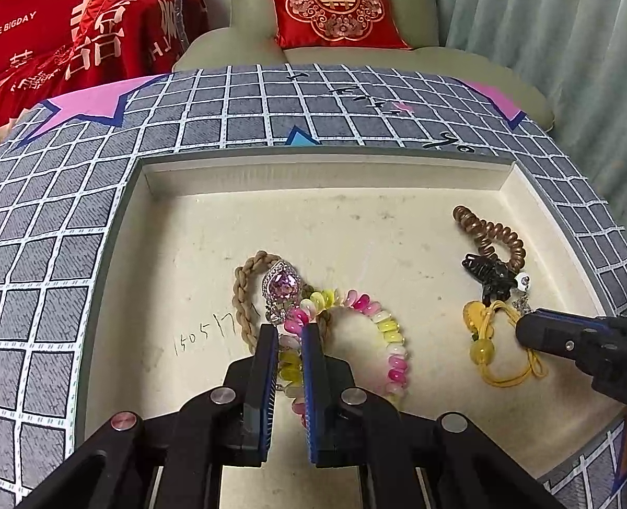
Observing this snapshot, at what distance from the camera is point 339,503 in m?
0.107

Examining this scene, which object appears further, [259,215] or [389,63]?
[389,63]

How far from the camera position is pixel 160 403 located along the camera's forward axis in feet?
0.407

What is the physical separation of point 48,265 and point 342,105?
30.5 cm

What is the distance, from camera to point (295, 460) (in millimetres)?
118

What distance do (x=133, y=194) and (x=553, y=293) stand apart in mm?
292

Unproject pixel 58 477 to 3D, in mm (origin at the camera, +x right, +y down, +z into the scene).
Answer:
(-52, 48, 39)

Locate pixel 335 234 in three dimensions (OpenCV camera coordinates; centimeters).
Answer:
(1.4, -1.2, 19.7)

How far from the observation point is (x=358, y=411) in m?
0.075

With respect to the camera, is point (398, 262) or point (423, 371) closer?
point (423, 371)

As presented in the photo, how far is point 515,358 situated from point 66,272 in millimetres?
277

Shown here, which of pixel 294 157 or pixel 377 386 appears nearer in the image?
pixel 377 386

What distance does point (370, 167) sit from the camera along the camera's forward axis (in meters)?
0.216

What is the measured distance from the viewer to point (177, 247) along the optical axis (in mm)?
178

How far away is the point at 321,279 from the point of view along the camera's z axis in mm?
176

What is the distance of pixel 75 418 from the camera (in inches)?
3.34

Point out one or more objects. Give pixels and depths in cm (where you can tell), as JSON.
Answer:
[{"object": "grey checked cloth", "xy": [26, 259], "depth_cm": 16.0}, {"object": "red cushion", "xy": [335, 3], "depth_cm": 73.9}, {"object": "pink-and-yellow bead bracelet", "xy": [392, 338]}, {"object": "braided tan hair tie", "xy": [242, 296]}, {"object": "curtain", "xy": [575, 24]}, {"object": "pink heart gem", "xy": [282, 285], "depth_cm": 14.5}]

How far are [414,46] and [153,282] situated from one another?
3.864 feet
